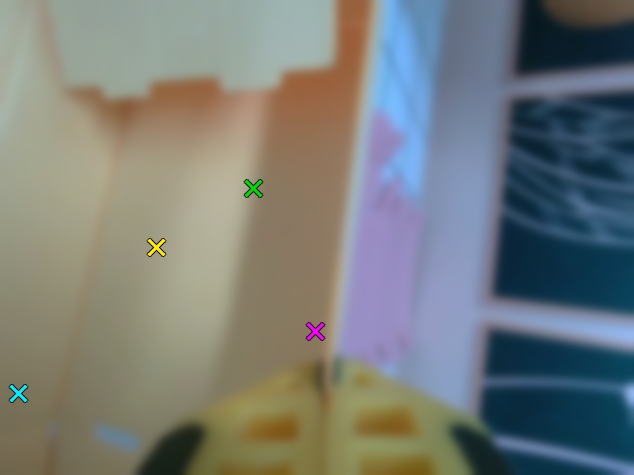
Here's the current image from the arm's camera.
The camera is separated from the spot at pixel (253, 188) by 13.8 cm.
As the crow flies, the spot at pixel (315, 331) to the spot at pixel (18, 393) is 10.1 cm.
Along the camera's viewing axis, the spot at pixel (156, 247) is 14.0 cm out.
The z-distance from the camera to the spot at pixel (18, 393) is 12.9 cm.
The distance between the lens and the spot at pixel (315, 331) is 12.7 cm.
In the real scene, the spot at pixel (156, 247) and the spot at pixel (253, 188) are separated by 4.1 cm, point to point.
